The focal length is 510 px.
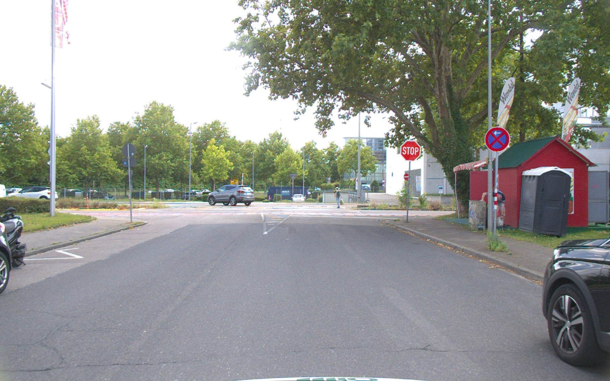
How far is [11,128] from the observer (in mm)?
73466

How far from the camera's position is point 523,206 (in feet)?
57.9

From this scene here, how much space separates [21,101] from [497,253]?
8101 cm

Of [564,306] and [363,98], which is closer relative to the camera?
[564,306]

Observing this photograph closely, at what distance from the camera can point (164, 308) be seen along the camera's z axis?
6427 millimetres

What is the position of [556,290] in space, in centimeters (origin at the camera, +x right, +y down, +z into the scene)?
(238, 95, 495)

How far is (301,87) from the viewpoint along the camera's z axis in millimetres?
26196

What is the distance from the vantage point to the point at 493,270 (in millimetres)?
10092

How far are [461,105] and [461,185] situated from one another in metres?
5.47

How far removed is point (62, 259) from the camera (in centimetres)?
1125

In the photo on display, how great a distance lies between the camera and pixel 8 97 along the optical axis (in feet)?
245

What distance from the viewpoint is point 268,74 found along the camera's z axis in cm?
2581

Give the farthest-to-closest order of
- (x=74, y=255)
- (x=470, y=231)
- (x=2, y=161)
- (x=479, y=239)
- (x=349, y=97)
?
(x=2, y=161), (x=349, y=97), (x=470, y=231), (x=479, y=239), (x=74, y=255)

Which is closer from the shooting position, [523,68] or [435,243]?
[435,243]

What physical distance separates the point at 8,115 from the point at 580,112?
7292cm

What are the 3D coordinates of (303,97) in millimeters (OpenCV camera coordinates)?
(-318, -4337, 26065)

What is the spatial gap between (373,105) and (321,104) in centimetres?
295

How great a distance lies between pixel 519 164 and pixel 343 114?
1241 centimetres

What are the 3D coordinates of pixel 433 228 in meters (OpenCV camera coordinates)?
(4.54, 1.45, 18.84)

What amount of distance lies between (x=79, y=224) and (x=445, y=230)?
13854 millimetres

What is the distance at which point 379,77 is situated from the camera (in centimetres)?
3182

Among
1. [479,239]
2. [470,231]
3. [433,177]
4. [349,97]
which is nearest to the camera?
[479,239]

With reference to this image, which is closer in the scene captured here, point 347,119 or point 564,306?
point 564,306
